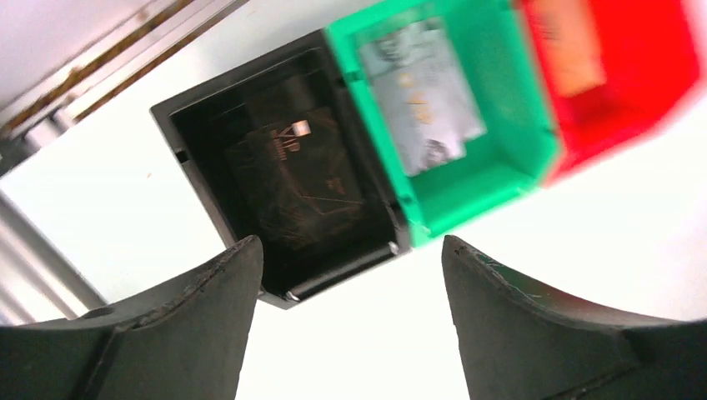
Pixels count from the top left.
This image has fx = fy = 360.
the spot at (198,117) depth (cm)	25.5
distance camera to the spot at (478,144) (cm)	31.8
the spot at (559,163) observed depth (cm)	26.7
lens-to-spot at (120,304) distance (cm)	8.2
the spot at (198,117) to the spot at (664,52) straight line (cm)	35.7
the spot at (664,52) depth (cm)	27.7
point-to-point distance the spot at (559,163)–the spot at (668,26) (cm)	13.3
